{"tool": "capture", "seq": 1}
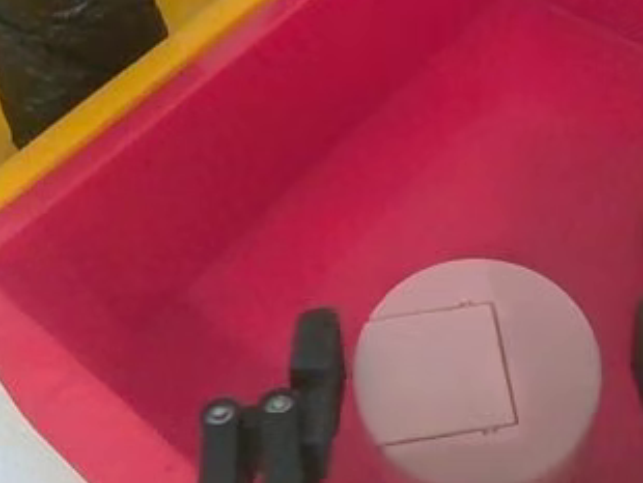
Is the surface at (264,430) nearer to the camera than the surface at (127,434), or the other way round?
The surface at (264,430).

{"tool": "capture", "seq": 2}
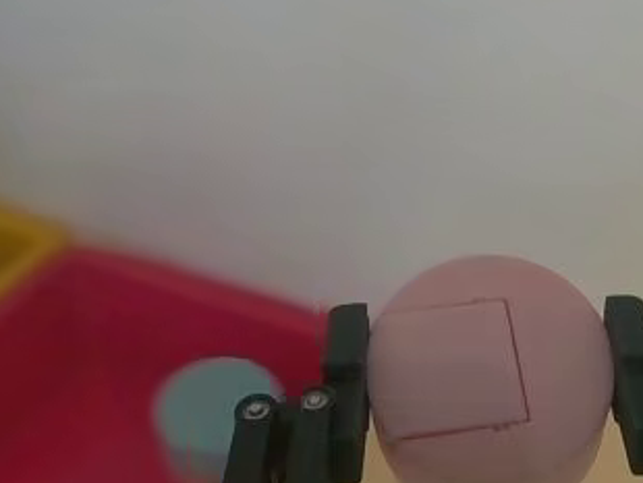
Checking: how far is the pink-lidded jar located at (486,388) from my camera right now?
Approx. 157 millimetres.

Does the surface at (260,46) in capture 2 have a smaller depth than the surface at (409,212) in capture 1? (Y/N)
N.

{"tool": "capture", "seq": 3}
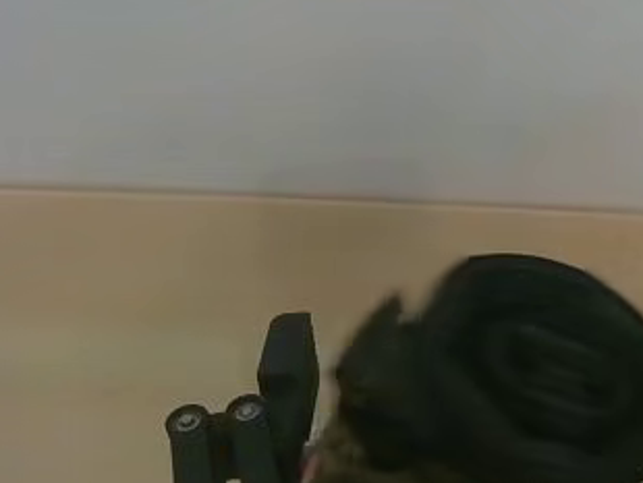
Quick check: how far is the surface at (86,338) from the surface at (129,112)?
Approx. 104 millimetres.

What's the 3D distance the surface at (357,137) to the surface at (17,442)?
Approx. 160 millimetres.

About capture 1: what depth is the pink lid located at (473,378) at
Approx. 162 millimetres.

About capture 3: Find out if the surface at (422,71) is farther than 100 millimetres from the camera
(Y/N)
Y.

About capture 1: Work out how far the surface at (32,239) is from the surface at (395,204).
Approx. 115 millimetres.

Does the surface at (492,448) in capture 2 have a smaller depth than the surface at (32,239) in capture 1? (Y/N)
Y.

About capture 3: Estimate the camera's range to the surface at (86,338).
Approx. 318 millimetres.

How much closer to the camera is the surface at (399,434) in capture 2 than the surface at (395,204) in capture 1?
120 millimetres.

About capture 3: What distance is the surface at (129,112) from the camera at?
Approx. 250 millimetres.

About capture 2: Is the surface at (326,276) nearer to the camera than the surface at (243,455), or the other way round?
The surface at (243,455).

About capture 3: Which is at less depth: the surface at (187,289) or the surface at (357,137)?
The surface at (357,137).

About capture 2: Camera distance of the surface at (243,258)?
Approx. 438 millimetres.

